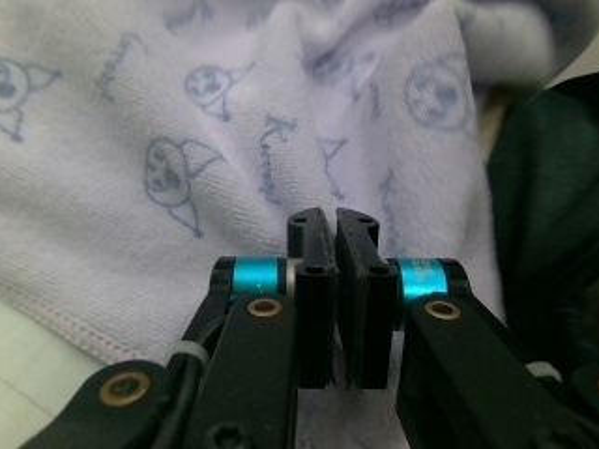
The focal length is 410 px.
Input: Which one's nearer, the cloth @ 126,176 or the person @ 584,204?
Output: The cloth.
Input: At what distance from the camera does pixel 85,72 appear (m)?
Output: 0.116 meters.
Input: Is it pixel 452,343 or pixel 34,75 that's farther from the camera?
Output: Pixel 34,75.
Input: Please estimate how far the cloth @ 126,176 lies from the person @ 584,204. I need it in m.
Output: 0.309 meters.
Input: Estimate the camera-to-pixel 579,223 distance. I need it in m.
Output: 0.292 meters.
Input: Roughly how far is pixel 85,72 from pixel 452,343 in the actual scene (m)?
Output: 0.119 meters.
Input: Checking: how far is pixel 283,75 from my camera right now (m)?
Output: 0.142 meters.
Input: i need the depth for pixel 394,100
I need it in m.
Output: 0.146 meters.
